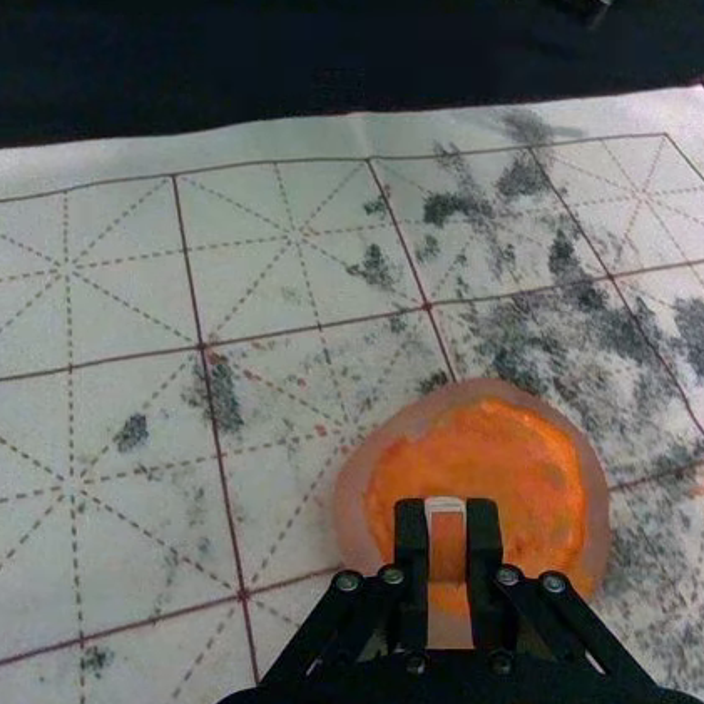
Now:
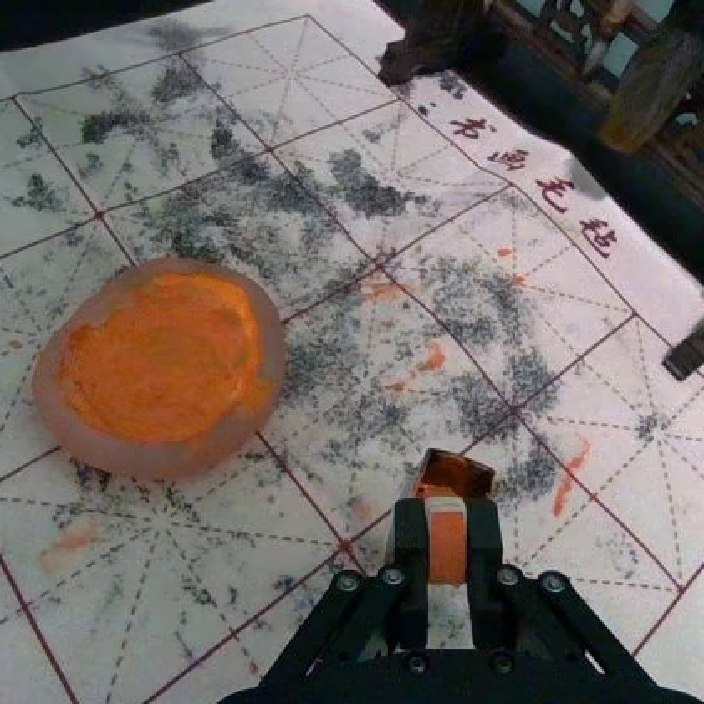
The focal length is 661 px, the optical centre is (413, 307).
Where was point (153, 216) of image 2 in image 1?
[479, 322]
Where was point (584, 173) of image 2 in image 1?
out of view
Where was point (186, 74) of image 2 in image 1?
[533, 171]
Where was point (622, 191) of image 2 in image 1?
out of view
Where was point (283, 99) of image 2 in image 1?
[631, 222]
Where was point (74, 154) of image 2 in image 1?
[414, 232]
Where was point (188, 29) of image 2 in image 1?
[541, 123]
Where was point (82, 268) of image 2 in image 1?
[400, 361]
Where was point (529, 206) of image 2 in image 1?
out of view
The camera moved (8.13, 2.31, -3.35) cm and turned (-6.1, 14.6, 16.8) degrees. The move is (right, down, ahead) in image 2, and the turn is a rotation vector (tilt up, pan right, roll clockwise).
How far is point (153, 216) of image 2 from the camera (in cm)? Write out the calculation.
Same point in image 1: (479, 322)
Lens distortion: small
With the camera's turn undone = (479, 322) rotated by (6.1, -14.6, -16.8) degrees = (303, 257)
Disparity in x = 303 − 153 = 150 px
Pixels from centre = 303 − 413 = -110 px
Depth = (focal length × move right − pixels from centre × move ahead) ÷ disparity = (661 × 8.13 − (-110) × (-3.35)) ÷ 150 = (5373.93 − 368.5) ÷ 150 = 5005.43 ÷ 150 = 33.4 cm
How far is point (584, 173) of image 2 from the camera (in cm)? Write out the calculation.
Same point in image 1: out of view, so can't triangulate
Depth ≈ 39.5 cm
